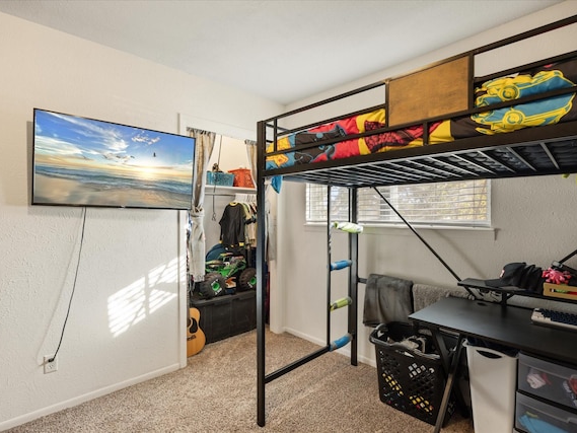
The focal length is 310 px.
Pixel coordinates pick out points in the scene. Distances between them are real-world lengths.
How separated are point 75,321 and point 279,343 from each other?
1.78m

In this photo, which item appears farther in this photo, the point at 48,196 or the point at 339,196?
the point at 339,196

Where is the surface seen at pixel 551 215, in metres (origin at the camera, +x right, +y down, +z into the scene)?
(1.57, -0.01, 1.81)

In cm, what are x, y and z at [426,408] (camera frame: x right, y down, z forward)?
(86, 119, 189)

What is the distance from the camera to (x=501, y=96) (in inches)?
40.4

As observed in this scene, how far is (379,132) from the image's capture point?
135cm

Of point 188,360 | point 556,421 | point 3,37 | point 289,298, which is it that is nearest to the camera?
point 556,421

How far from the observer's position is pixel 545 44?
180 centimetres

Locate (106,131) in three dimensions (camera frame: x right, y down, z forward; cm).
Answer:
(-128, -60, 219)

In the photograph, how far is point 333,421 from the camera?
1909 mm

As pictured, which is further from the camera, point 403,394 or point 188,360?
point 188,360

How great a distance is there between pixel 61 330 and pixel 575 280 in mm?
3083

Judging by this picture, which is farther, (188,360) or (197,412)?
(188,360)

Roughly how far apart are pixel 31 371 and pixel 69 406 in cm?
35

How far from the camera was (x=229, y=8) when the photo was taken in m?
1.82

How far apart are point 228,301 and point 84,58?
2.43m

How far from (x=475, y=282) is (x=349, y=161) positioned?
3.59ft

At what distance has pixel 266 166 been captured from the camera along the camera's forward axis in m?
1.94

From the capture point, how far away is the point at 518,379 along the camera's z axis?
146cm

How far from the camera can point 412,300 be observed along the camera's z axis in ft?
7.37

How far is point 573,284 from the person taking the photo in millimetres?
1526

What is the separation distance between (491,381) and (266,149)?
1.79m

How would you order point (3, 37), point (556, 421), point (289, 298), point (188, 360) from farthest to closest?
1. point (289, 298)
2. point (188, 360)
3. point (3, 37)
4. point (556, 421)
